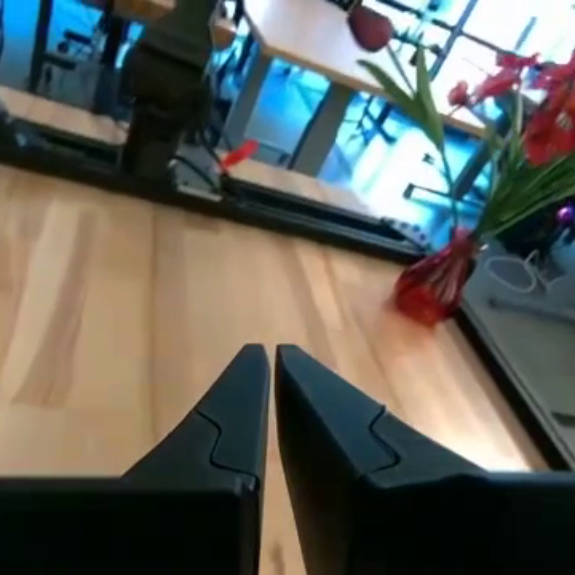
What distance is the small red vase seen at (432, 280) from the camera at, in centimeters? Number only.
54.3
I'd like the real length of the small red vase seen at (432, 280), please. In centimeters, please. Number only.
9.0
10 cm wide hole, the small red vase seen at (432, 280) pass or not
yes
